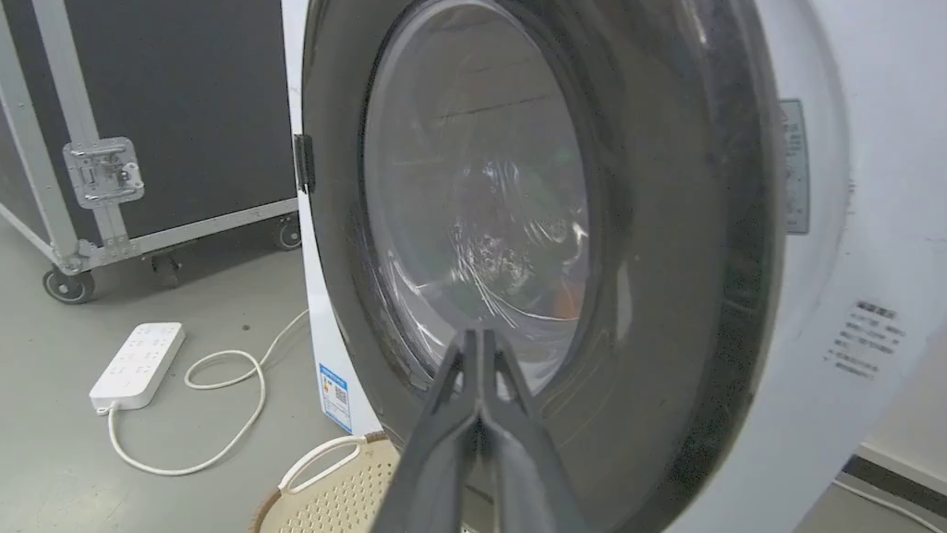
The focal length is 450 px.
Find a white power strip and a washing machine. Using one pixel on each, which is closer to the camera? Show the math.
White power strip: at (132, 376), depth ≈ 83.0 cm
Washing machine: at (690, 182), depth ≈ 15.1 cm
Depths: 15.1 < 83.0
Answer: washing machine
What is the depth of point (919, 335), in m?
0.246
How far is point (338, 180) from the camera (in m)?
0.485
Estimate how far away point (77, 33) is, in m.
0.765
